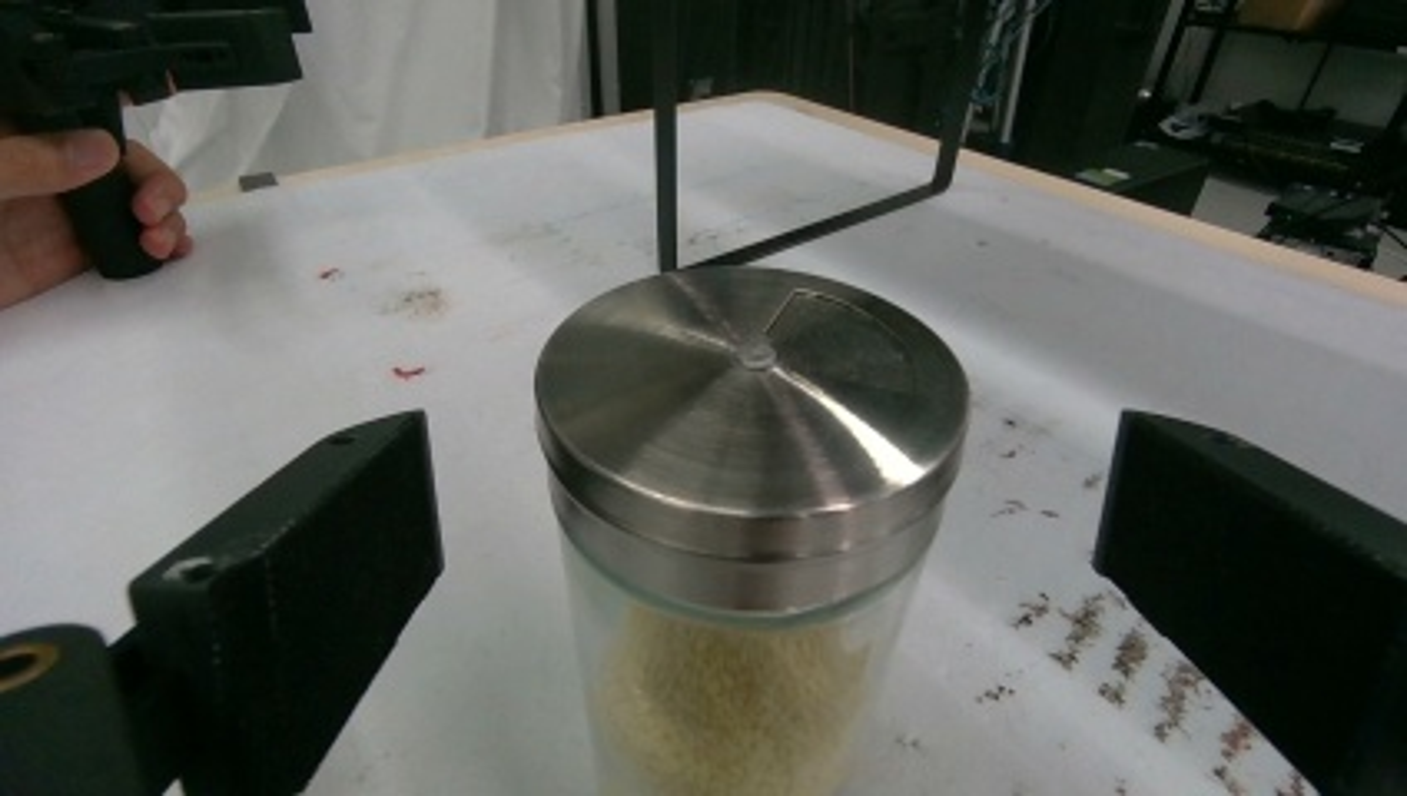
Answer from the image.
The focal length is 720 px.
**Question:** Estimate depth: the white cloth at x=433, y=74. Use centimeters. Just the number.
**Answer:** 149.4

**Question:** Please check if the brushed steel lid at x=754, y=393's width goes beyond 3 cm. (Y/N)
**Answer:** Y

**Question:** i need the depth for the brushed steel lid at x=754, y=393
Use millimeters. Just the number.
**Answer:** 78

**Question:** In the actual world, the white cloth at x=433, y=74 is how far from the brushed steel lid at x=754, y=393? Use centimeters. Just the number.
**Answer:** 166.5

